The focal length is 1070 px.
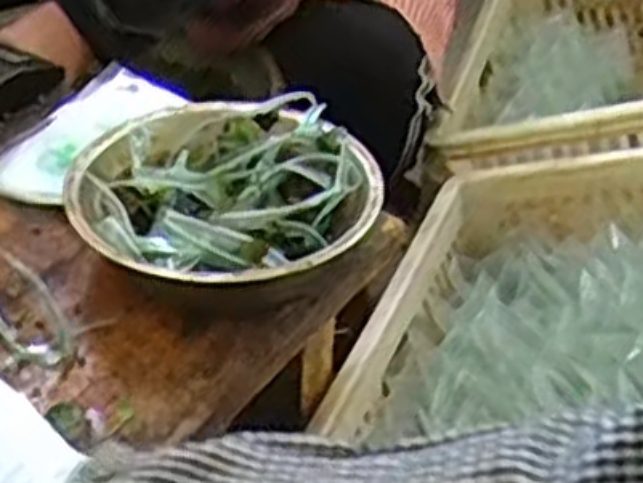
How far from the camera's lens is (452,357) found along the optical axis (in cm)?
82.9

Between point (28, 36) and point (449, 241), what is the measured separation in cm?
42.9

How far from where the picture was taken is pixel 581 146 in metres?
1.025

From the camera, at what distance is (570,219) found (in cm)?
98.3

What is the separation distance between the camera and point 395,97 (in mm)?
1042

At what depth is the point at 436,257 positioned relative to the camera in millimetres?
931

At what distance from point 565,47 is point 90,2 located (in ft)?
1.740

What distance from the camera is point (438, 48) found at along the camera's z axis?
3.528 ft

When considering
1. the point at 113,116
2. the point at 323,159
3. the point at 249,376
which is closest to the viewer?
the point at 249,376

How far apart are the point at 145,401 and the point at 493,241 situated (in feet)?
1.672

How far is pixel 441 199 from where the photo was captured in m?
0.984

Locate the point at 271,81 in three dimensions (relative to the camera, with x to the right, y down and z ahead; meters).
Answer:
(-0.051, -0.165, 1.097)

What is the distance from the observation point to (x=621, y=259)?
34.01 inches

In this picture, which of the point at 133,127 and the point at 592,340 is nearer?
the point at 133,127

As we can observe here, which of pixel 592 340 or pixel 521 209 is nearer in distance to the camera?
pixel 592 340

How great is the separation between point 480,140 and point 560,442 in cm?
75.1

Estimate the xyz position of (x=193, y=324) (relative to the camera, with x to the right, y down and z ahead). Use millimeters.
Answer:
(-77, 50, 643)

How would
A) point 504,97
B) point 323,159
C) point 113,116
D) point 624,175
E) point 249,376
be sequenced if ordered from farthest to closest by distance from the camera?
point 504,97 > point 624,175 > point 113,116 > point 323,159 > point 249,376

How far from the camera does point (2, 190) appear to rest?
2.434 ft

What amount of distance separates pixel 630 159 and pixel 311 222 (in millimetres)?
384

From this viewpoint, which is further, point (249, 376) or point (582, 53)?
point (582, 53)

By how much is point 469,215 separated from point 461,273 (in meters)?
0.084

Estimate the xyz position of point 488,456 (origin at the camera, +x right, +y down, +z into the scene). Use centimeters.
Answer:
(5.1, 6.6, 33.4)
